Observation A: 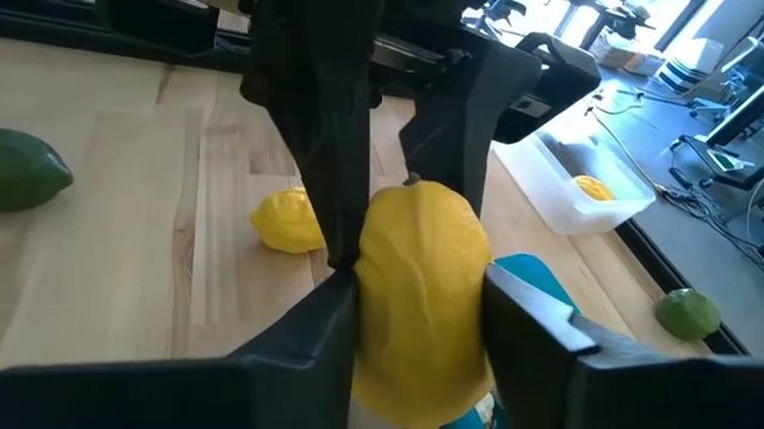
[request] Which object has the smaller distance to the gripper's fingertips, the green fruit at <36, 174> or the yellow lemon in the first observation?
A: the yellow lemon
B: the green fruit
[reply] A
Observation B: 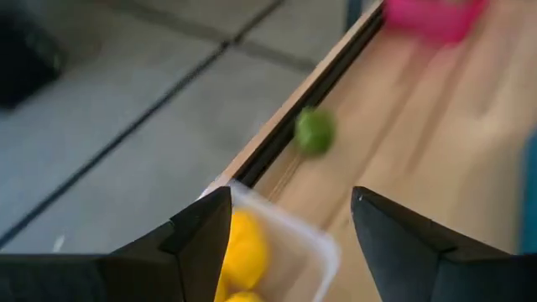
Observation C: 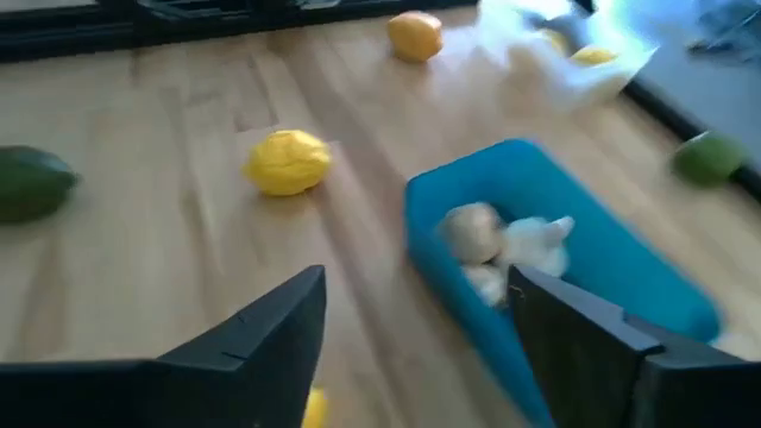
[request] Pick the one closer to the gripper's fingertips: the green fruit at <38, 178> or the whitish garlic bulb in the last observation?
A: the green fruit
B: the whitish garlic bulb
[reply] B
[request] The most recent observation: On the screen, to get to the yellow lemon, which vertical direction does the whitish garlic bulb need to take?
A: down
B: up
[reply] B
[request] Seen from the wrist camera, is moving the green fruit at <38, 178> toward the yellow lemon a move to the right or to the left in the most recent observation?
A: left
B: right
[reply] B
